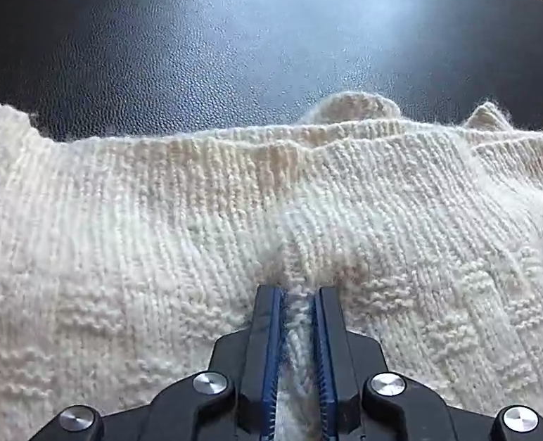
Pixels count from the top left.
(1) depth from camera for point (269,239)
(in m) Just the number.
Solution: 0.144
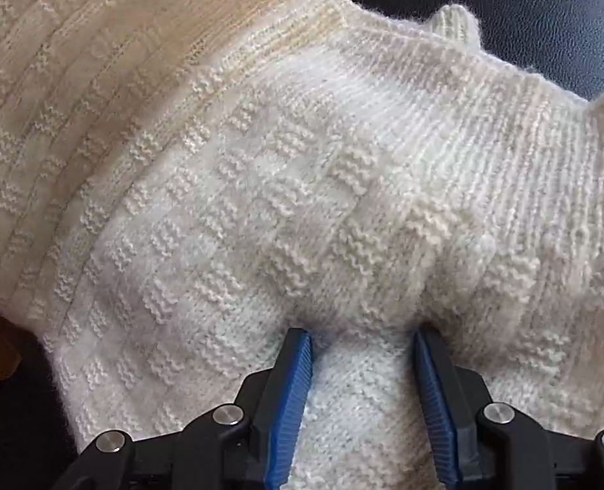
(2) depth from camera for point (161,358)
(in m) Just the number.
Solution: 0.138
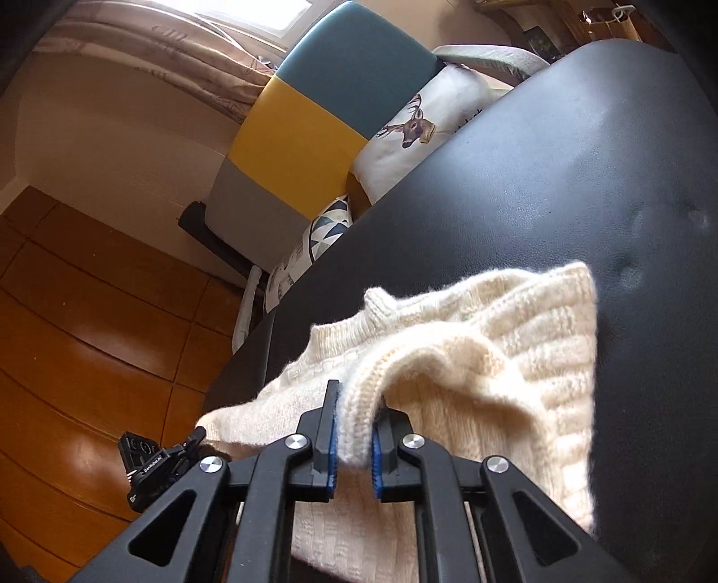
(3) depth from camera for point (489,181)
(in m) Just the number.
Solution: 0.242
